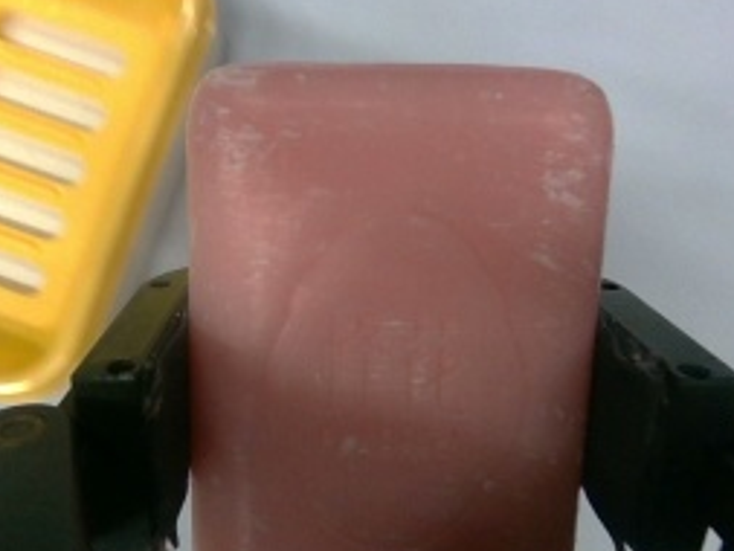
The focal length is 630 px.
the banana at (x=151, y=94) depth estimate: no banana visible
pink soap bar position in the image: (x=396, y=332)
